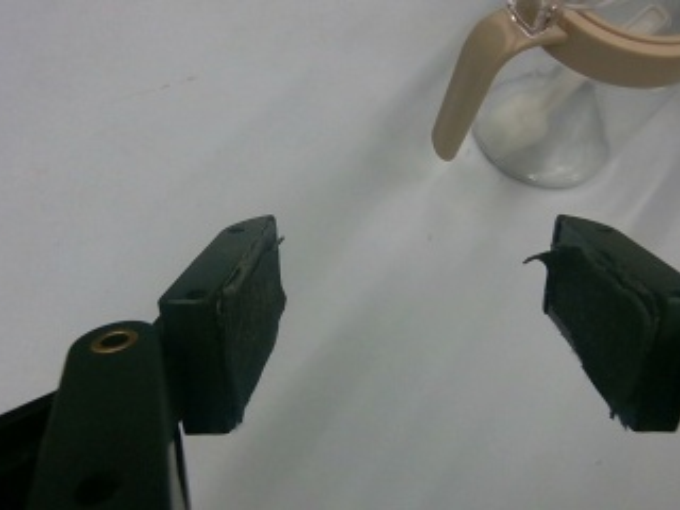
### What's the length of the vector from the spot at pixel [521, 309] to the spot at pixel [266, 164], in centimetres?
Roughly 14.3 cm

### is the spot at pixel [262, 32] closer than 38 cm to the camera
Yes

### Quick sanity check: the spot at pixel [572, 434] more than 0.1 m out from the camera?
Yes

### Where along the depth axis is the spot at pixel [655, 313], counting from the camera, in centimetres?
Roughly 6.7 cm

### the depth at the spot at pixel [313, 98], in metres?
Roughly 0.253 m

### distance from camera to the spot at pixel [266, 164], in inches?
Roughly 9.3 in

